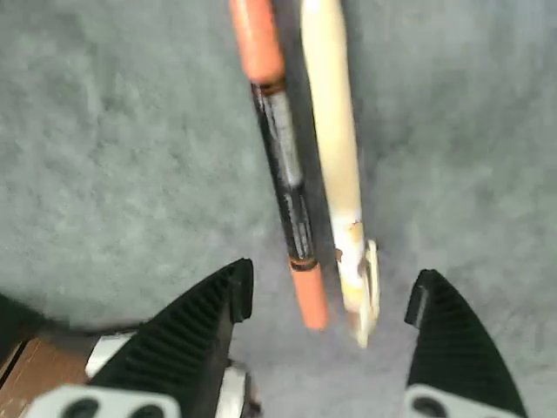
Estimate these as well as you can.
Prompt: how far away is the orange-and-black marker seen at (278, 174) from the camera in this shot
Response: 12.9 centimetres

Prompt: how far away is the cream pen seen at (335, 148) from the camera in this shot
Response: 11.8 centimetres

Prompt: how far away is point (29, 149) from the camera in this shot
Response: 15.3 centimetres

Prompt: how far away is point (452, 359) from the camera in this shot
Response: 9.0 centimetres

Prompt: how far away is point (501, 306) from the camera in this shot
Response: 17.3 centimetres

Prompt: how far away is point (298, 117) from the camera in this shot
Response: 12.5 centimetres

